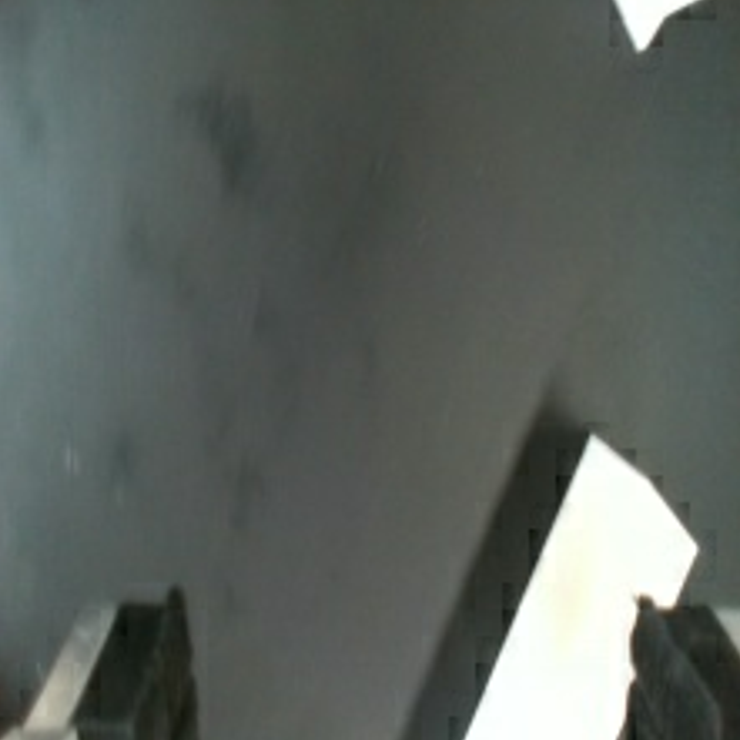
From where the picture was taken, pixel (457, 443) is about 17.2 centimetres away.
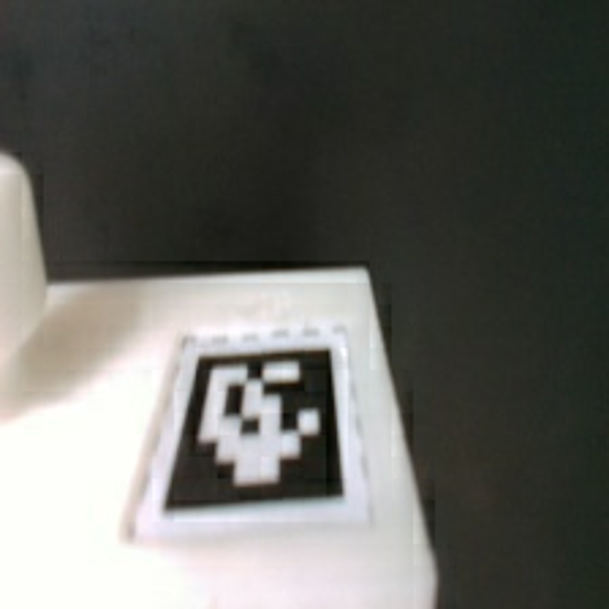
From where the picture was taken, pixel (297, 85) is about 11.8 centimetres away.
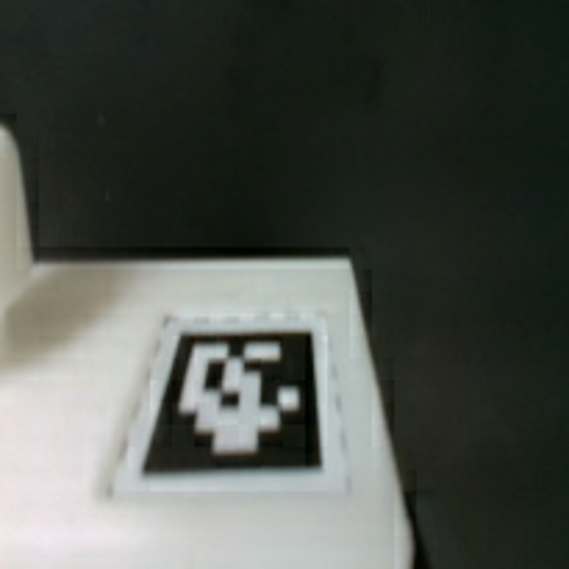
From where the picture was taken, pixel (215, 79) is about 12.2 centimetres away.
